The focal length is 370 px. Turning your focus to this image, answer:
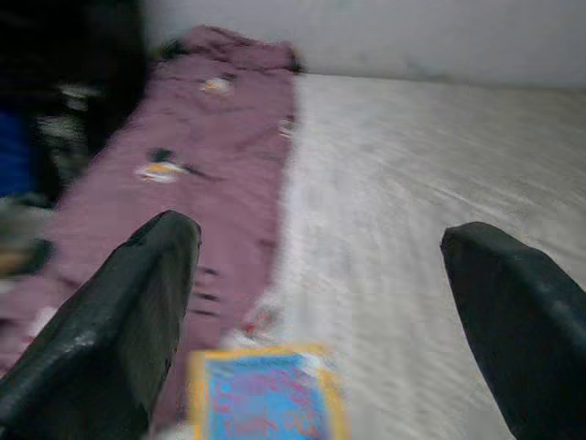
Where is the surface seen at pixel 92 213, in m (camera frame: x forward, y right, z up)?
(0.613, -0.332, 0.004)

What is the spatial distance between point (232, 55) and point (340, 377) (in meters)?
1.063

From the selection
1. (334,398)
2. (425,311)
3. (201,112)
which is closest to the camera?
(334,398)

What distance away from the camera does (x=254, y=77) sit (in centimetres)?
110.9

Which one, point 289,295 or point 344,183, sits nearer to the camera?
point 289,295

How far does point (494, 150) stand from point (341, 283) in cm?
62.0

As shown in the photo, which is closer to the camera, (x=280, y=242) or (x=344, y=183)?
(x=280, y=242)

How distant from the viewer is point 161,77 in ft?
3.573

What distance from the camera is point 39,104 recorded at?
3.390 ft

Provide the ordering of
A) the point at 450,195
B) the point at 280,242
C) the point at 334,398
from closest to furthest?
the point at 334,398 < the point at 280,242 < the point at 450,195

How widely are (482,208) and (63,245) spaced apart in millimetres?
722

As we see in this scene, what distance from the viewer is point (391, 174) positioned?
2.598 ft

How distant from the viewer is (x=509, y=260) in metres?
0.073

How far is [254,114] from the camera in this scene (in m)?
0.928

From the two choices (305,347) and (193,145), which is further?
(193,145)

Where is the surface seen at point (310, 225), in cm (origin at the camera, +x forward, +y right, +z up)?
(64.2, 3.0, -1.6)

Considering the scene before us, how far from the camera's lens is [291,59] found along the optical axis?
1.205m

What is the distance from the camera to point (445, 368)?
442 mm

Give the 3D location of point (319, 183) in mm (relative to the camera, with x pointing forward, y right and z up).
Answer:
(748, 52, 64)

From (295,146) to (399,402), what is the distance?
0.600 metres

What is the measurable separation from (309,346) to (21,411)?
42.1 centimetres

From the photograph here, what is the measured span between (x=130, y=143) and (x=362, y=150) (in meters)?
0.520

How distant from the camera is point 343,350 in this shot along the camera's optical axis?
17.86 inches
